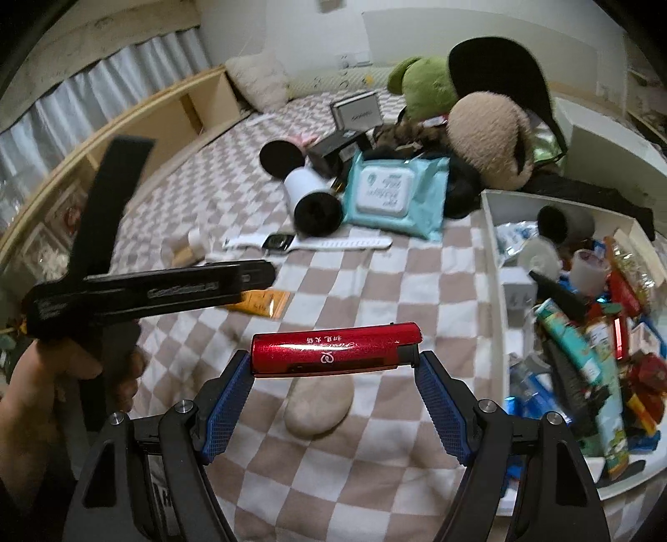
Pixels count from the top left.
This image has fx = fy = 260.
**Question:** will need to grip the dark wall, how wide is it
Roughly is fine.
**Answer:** can't see any dark wall

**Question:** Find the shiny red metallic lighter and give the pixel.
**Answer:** x=333, y=348

